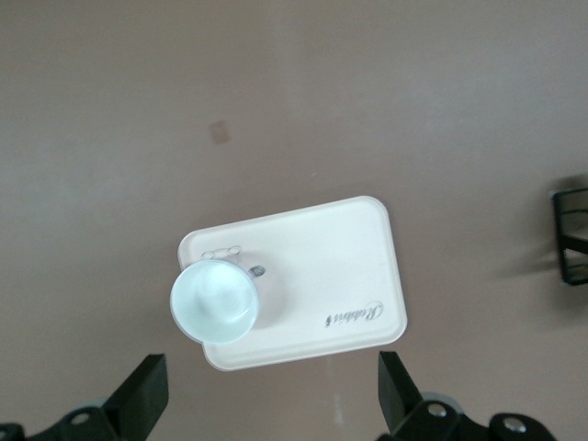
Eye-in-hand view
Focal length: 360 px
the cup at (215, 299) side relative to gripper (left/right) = Left.
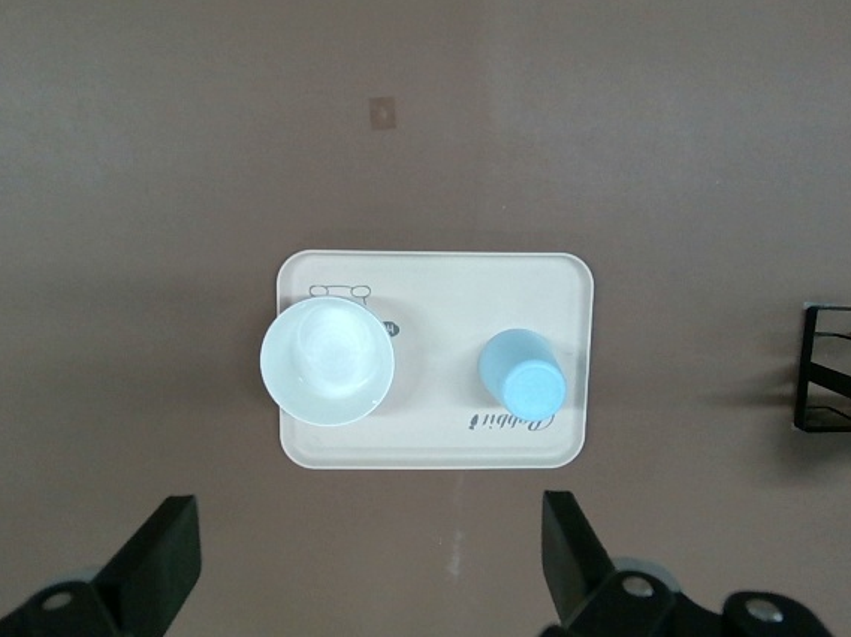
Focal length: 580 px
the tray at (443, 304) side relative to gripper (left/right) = Right.
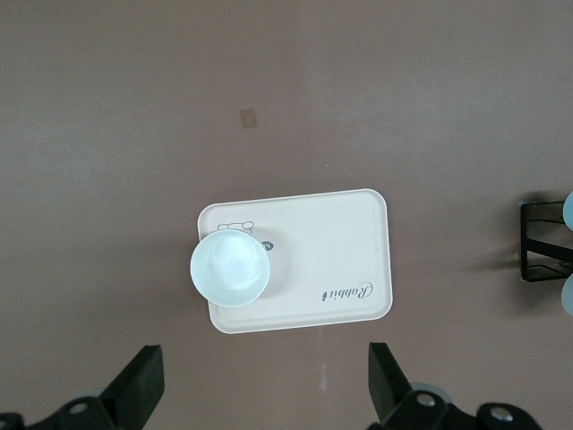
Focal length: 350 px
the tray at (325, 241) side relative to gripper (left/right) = Right.
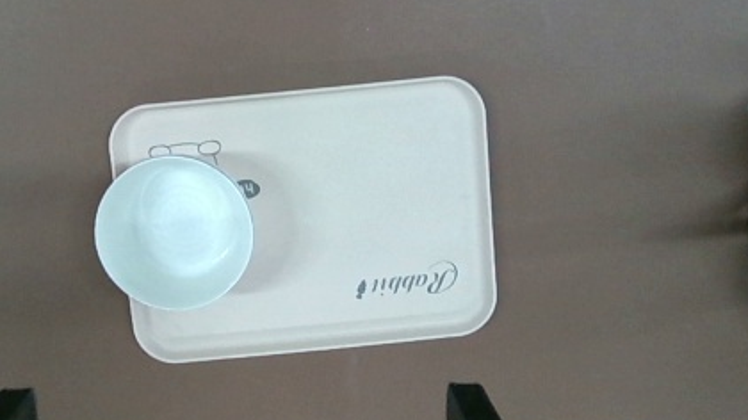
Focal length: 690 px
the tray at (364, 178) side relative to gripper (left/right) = Right.
